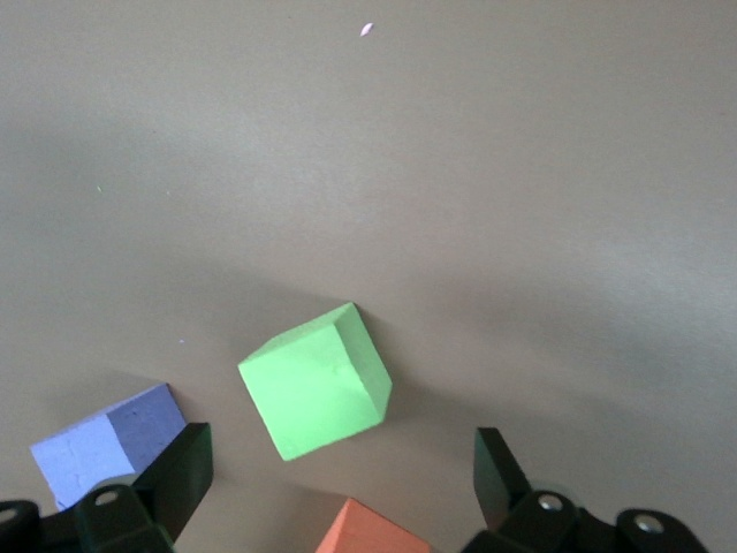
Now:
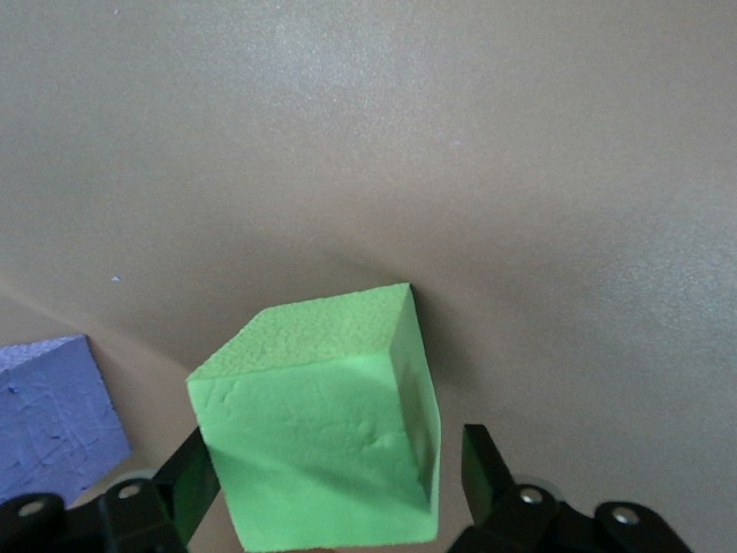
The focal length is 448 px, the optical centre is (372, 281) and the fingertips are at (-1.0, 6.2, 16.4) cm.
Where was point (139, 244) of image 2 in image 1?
[193, 317]
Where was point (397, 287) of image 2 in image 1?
[345, 305]
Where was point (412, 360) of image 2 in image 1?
[353, 332]
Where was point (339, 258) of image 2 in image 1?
[312, 297]
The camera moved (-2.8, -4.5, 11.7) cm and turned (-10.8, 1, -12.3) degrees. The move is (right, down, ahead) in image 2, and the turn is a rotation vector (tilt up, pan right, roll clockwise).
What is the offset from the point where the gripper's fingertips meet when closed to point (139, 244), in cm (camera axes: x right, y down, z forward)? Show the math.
Same point in image 1: (193, 317)
Lens distortion: small
Without the rotation = (193, 317) rotated by (10.8, -1, 12.3) degrees = (187, 192)
Disparity in y = 192 - 244 = -52 px
Pixels from centre = 192 - 281 = -89 px
Depth = (focal length * move down - pixels from centre * move ahead) / disparity = (448 * (-4.5) - (-89) * 11.7) / (-52) = (-2016 - (-1041.3)) / (-52) = -974.7 / (-52) = 18.7 cm
Right of the camera = (x - centre x) * depth / focal length = (139 - 372) * 18.7 / 448 = -9.7 cm
Down from the camera = (y - centre y) * depth / focal length = (244 - 281) * 18.7 / 448 = -1.5 cm
From the fingertips = (right, down, depth) - fingertips = (-9.7, -1.5, 18.7) - (-1.0, 6.2, 16.4) = (-8.7, -7.7, 2.3) cm
Between the fingers? no
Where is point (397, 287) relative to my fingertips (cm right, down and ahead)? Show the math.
Same point in image 1: (345, 305)
Lens distortion: small
Without the rotation = (345, 305) rotated by (10.8, -1, 12.3) degrees = (341, 214)
Disparity in y = 214 - 287 = -73 px
Pixels from centre = 214 - 281 = -67 px
Depth = (focal length * move down - pixels from centre * move ahead) / disparity = (448 * (-4.5) - (-67) * 11.7) / (-73) = (-2016 - (-783.9)) / (-73) = -1232.1 / (-73) = 16.9 cm
Right of the camera = (x - centre x) * depth / focal length = (397 - 372) * 16.9 / 448 = 0.9 cm
Down from the camera = (y - centre y) * depth / focal length = (287 - 281) * 16.9 / 448 = 0.2 cm
From the fingertips = (right, down, depth) - fingertips = (0.9, 0.2, 16.9) - (-1.0, 6.2, 16.4) = (1.9, -6.0, 0.5) cm
Between the fingers? no
